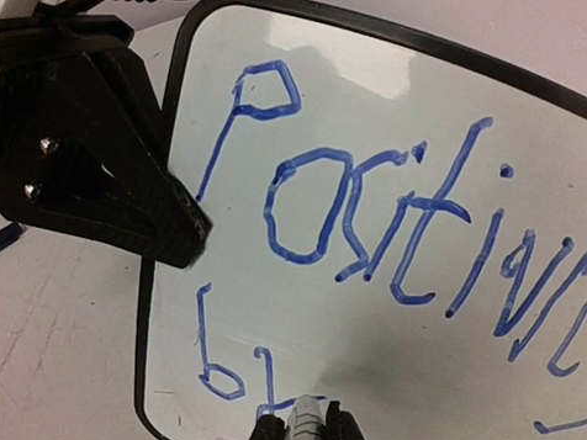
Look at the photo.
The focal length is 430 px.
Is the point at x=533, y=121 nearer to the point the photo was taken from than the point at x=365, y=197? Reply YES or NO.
YES

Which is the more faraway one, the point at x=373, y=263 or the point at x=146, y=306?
point at x=146, y=306

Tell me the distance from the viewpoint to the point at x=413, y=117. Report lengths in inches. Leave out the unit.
5

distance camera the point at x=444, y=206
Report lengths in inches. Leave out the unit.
5

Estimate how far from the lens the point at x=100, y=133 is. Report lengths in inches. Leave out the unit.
5

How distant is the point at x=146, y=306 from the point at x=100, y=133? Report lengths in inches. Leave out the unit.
3

